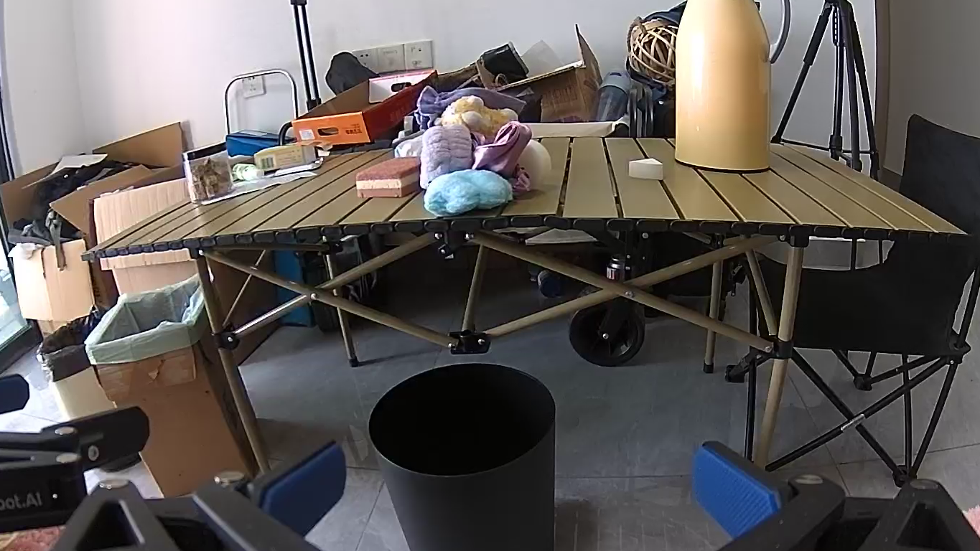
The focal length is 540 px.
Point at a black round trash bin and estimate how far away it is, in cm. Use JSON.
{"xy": [462, 438], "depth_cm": 74.2}
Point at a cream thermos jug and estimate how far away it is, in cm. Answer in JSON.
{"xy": [725, 56], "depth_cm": 61.0}
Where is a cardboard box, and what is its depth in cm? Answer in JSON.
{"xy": [569, 88], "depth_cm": 110.2}
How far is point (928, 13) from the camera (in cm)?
163.4
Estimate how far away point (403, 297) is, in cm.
157.6
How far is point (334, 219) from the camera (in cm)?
56.9
